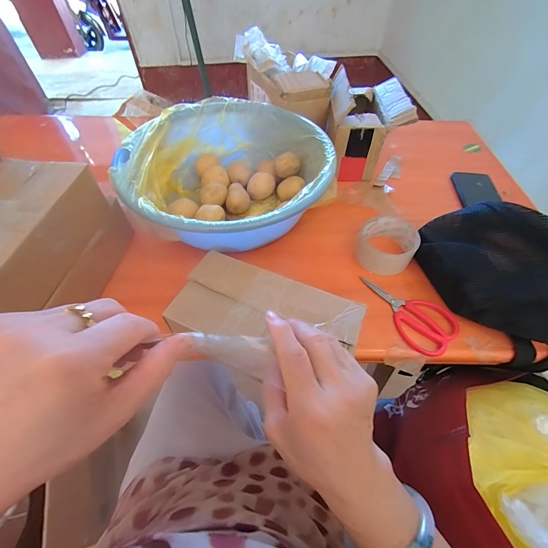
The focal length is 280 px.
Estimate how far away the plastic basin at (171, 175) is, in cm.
48.5
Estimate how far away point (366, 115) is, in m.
0.502
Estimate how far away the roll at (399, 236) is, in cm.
45.4
